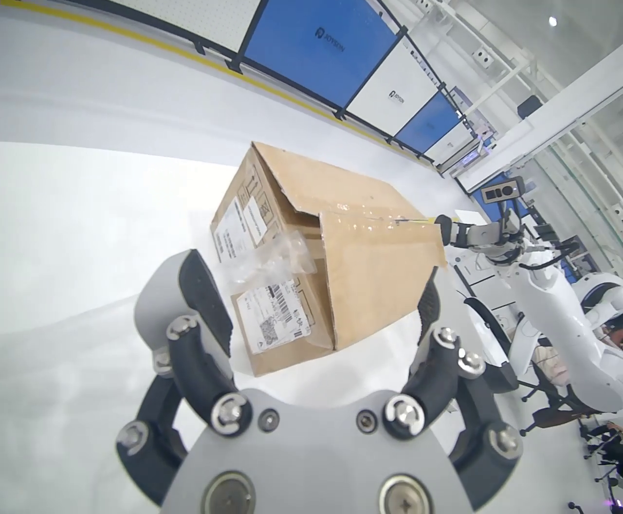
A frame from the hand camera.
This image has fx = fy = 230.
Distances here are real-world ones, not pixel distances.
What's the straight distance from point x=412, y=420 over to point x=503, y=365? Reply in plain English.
In the real scene, point x=412, y=420 and point x=503, y=365 are separated by 2.113 metres, point to point.
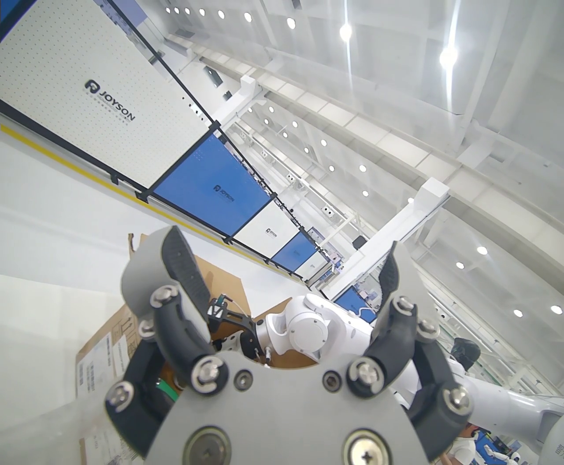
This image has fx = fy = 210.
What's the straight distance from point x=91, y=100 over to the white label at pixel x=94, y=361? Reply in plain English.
In the real scene, point x=91, y=100 and the white label at pixel x=94, y=361 are separated by 2.122 metres, point to point.
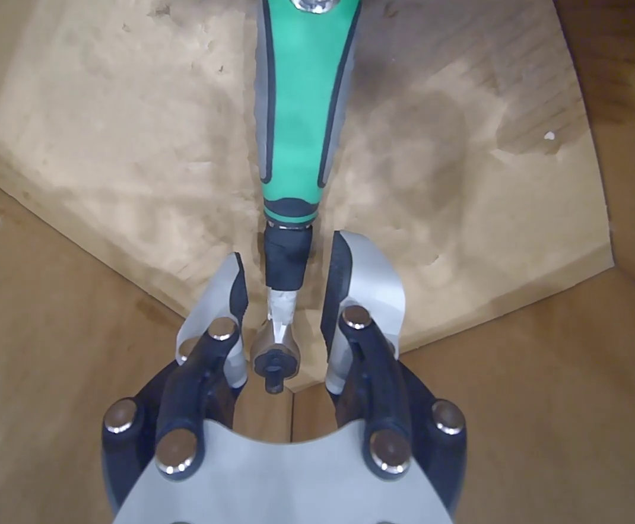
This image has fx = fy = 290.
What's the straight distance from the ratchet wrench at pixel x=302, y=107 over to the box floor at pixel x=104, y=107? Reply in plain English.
In the real scene, the ratchet wrench at pixel x=302, y=107 and the box floor at pixel x=104, y=107 are separated by 0.081 metres, point to point.
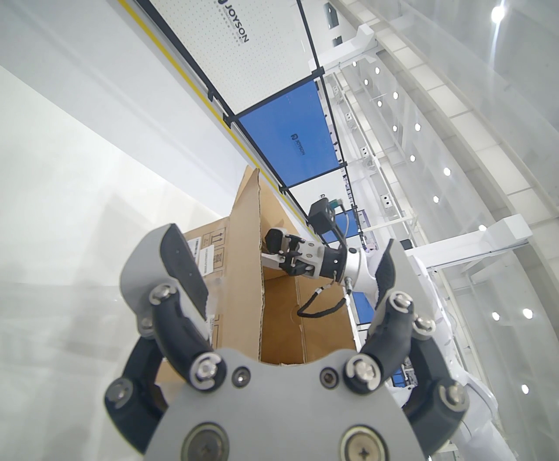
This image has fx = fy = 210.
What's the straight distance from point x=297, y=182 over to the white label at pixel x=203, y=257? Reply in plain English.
In the real scene, point x=297, y=182 and the white label at pixel x=203, y=257 are separated by 3.175 metres, point to point.
